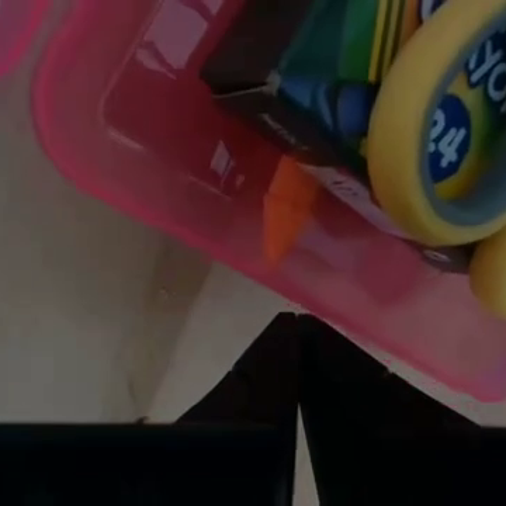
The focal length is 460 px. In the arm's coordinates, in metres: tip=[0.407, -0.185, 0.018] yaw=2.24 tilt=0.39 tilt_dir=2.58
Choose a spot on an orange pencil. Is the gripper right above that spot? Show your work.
Orange pencil: pixel (284, 224)
Going straight down, the gripper lands at: (270, 312)
Error right in the image ≈ 0.003 m
Error up in the image ≈ 0.025 m
Image right, in the arm's axes = (cos(yaw), sin(yaw)) = (cos(2.24), sin(2.24)) = (-0.620, 0.784)
Image up, in the arm's axes = (-sin(yaw), cos(yaw)) = (-0.784, -0.620)
Move = error right × image right + error up × image up = 0.003 × (-0.620, 0.784) + 0.025 × (-0.784, -0.620) = (-0.021, -0.013) m
Goal = tip + move = (0.407, -0.185) + (-0.021, -0.013) = (0.386, -0.198) m
Distance to move = √((-0.021)² + (-0.013)²) = 0.025 m
Lined up (within 0.02 m)? 0.025 ≥ 0.02, so no
